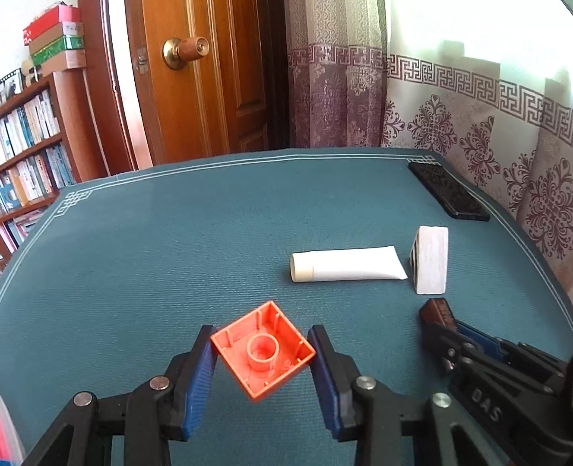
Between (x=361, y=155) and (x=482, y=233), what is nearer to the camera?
(x=482, y=233)

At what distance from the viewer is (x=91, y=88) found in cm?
78.0

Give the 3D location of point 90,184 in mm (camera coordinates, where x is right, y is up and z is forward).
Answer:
(-376, 108, 406)

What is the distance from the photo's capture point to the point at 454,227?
28.0cm

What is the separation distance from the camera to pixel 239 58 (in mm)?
609

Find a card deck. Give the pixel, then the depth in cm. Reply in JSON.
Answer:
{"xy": [432, 259], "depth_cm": 19.9}

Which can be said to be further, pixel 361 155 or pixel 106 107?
pixel 106 107

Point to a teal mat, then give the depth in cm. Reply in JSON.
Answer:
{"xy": [163, 250], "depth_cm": 24.8}

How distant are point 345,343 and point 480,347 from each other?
0.307 ft

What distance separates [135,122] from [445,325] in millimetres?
1358

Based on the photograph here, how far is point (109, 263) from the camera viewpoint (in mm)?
233

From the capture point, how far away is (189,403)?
63mm

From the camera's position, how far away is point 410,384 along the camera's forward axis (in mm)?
141

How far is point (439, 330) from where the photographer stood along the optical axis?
14.5cm

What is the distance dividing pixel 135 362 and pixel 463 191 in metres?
0.457

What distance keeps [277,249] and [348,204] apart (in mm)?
116

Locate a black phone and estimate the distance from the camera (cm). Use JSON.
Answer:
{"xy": [447, 190], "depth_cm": 34.2}

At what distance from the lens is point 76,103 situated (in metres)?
0.715

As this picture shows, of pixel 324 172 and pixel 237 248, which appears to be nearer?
pixel 237 248

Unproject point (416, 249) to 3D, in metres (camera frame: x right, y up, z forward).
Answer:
(0.111, -0.011, 0.207)

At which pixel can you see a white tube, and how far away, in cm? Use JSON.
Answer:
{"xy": [347, 263], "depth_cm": 20.6}
